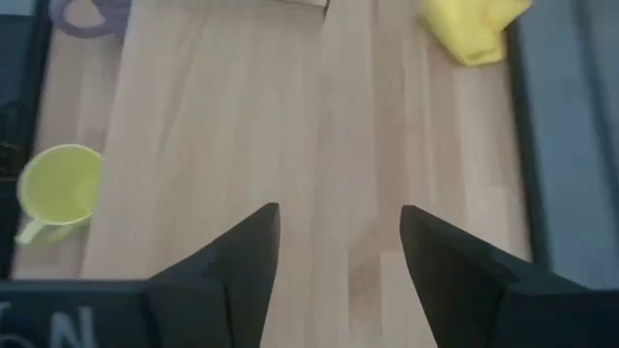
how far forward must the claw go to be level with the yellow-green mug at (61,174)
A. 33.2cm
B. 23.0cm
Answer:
B.
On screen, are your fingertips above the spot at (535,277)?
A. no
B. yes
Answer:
B.
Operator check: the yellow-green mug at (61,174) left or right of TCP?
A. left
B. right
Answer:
A.
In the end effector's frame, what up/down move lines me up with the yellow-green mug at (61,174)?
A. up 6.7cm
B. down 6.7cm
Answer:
B.
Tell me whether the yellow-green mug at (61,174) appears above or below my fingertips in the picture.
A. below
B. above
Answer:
B.
